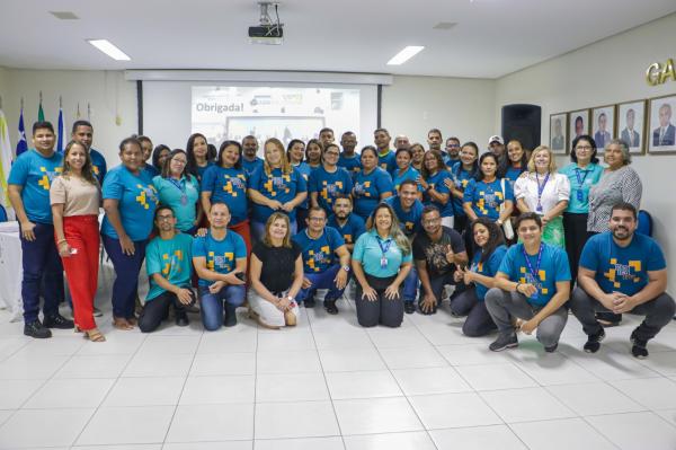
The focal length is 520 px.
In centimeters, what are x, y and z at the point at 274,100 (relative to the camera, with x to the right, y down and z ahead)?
(-103, -200, 837)

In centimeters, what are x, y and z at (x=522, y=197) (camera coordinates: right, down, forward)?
(161, -24, 454)

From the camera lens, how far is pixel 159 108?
820cm

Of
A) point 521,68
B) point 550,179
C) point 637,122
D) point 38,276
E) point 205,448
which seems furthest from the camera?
point 521,68

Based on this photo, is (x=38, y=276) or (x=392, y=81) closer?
(x=38, y=276)

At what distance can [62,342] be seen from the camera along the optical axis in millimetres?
3707

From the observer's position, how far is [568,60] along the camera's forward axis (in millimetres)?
6688

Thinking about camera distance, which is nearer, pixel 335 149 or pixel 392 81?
pixel 335 149

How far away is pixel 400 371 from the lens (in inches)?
126

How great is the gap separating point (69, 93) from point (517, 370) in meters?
7.83

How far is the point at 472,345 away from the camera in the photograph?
3703 millimetres

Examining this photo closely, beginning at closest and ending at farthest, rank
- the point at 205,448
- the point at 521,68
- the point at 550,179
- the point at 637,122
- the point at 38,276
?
the point at 205,448 → the point at 38,276 → the point at 550,179 → the point at 637,122 → the point at 521,68

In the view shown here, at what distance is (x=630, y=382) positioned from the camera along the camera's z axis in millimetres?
3037

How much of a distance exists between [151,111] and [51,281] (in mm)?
4882

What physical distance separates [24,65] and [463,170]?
6738 mm

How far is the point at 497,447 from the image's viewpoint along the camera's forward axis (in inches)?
91.6

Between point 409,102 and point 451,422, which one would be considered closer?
point 451,422

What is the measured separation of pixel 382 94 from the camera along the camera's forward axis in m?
8.60

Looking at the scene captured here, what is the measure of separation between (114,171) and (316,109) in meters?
5.19

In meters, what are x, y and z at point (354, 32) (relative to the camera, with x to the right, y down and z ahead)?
(0.18, -2.12, 5.72)

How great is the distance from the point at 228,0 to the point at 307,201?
1.91m

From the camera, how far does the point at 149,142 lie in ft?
17.0

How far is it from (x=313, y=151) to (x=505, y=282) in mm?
2411
